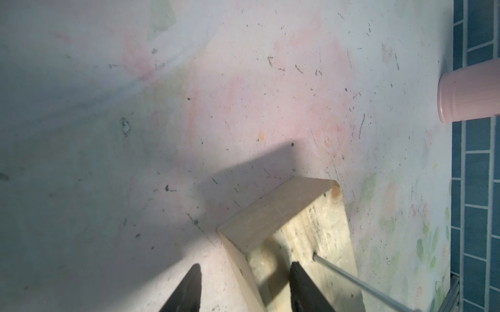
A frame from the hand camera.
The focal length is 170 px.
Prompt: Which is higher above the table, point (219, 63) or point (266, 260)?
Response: point (266, 260)

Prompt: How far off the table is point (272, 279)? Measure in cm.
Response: 4.0cm

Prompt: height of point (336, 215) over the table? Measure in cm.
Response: 4.0cm

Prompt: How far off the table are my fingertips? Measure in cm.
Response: 2.5cm

